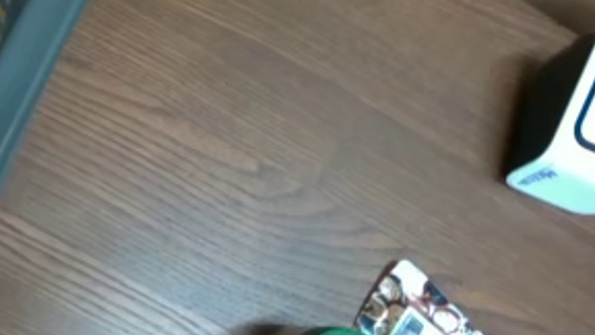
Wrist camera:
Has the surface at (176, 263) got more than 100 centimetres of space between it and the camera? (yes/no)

No.

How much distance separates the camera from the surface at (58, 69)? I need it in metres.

About 0.466 metres.

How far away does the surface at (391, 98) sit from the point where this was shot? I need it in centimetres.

About 56.8 centimetres.

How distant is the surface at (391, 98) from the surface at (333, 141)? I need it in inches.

About 2.6 inches.

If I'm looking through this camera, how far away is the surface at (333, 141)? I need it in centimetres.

About 54.0 centimetres.

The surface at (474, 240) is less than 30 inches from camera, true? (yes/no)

Yes.

